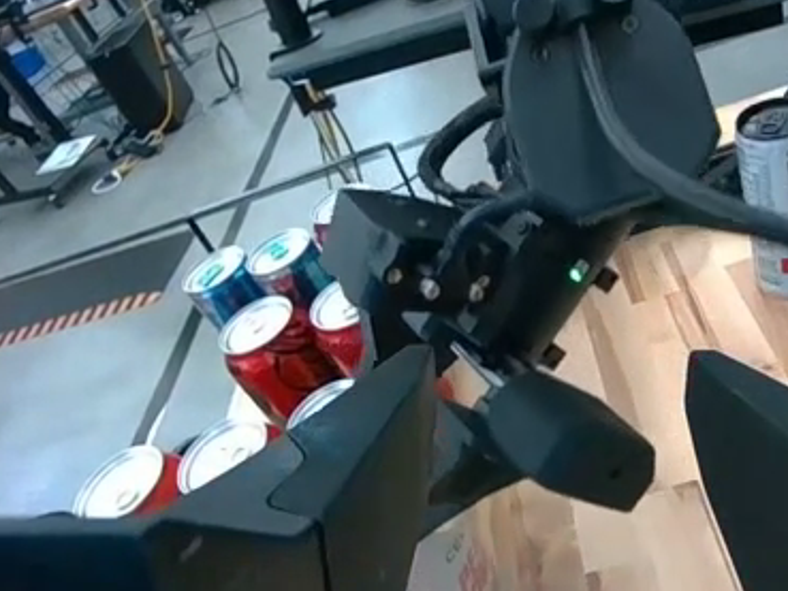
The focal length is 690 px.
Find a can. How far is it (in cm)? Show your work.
Position in the image: (221, 284)
Edge pixels: (196, 305), (246, 268)
Apparent size = sqrt((246 - 196)**2 + (305 - 268)**2) = 62 px
Physical size ~ 4.5 cm
Depth = focal length * physical size / apparent size = 690 * 4.5 / 62 = 50.1 cm
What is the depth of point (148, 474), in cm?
39.4
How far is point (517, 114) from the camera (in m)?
0.206
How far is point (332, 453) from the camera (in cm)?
6.9
